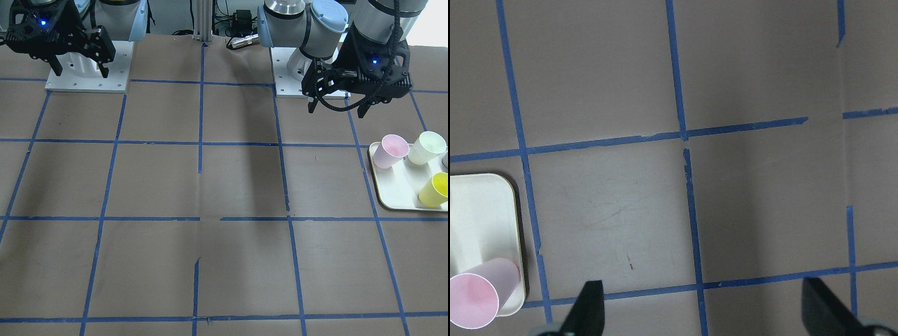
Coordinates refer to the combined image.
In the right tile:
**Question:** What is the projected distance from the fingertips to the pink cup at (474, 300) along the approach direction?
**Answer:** Approx. 28.4 cm.

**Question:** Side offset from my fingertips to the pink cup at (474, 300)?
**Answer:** About 30.3 cm left, I think.

